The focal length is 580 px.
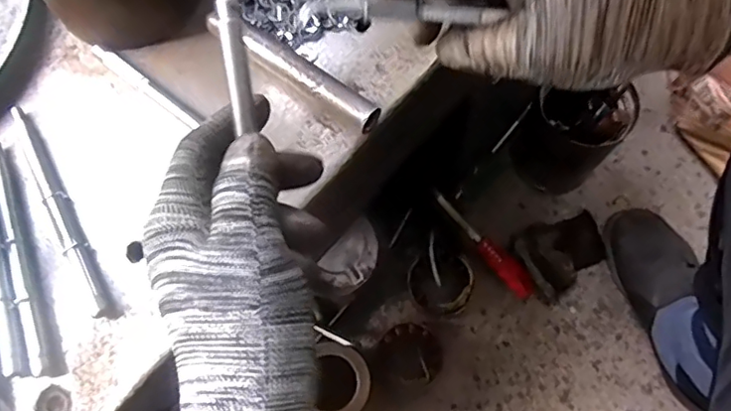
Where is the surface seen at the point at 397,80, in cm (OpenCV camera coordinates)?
(2.3, -8.8, 40.6)

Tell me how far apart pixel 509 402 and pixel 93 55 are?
2.045ft

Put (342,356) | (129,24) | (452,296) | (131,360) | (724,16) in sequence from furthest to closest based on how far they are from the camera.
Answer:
(452,296) > (342,356) > (129,24) > (131,360) > (724,16)

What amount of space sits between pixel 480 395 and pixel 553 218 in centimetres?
26.7

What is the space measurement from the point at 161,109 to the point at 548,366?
595 millimetres

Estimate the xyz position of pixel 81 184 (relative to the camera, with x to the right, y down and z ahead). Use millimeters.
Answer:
(-196, -15, 400)

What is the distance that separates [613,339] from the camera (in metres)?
0.772

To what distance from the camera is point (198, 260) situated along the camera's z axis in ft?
0.759

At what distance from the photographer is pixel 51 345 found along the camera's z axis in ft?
1.157

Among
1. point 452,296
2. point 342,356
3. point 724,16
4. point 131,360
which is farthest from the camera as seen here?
point 452,296

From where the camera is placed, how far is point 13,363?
1.140 feet

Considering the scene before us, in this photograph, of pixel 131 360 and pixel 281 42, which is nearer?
pixel 131 360

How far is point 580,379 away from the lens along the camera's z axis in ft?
2.481

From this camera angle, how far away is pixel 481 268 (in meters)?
0.794

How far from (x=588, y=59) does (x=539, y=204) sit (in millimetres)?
582

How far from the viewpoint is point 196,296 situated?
0.229m

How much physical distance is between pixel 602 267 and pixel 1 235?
0.708m

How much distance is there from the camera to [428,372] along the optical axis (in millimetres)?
726

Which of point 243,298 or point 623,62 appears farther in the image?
point 623,62

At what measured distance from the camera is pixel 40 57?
42.0 centimetres

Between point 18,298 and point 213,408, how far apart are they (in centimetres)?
20.1

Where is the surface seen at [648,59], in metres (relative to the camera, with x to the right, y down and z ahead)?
(0.129, -0.067, 0.264)

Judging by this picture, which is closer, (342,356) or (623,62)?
(623,62)
